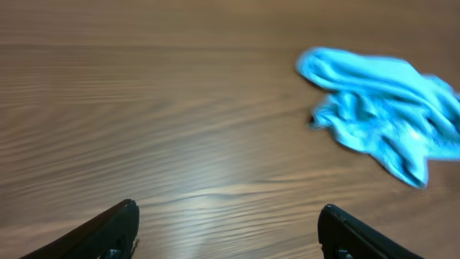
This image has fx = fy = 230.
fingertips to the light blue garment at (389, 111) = 37.9 cm.
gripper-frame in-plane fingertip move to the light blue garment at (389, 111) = Right 25.3 cm / down 6.3 cm.
